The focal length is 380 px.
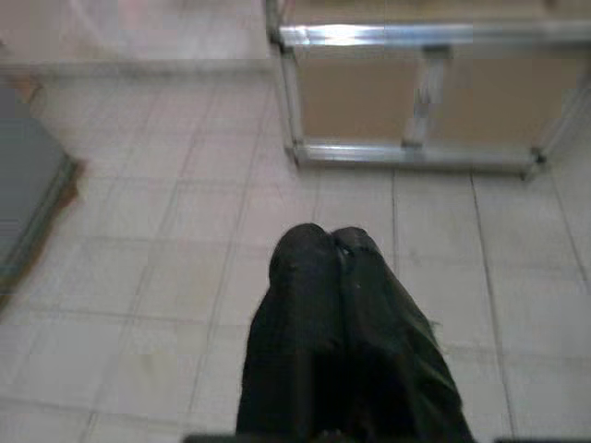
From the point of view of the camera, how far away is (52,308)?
0.876 m

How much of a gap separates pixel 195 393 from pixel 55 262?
0.505m

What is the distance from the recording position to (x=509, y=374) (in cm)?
70.6

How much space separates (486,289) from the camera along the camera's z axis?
31.66 inches

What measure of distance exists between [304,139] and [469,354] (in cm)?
60.0

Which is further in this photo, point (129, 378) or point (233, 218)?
point (233, 218)

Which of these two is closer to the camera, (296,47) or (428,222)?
(296,47)

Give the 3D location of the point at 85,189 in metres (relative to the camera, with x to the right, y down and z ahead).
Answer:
(-0.594, -0.088, 1.043)

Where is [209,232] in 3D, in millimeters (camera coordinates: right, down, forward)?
(-221, 27, 932)

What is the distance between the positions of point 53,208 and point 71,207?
46mm

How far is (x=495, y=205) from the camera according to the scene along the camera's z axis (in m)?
0.889

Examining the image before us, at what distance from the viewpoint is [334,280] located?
0.071m

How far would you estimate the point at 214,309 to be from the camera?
834 millimetres

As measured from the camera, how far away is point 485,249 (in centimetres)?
84.4

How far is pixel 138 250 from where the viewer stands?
0.927m

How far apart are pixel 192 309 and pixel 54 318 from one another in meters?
0.328

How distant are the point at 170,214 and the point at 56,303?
331 mm

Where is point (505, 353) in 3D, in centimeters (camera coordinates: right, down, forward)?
(40.3, 25.9, 72.9)

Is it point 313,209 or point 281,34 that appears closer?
point 281,34

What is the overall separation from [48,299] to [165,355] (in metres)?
0.343

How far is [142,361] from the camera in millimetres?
793
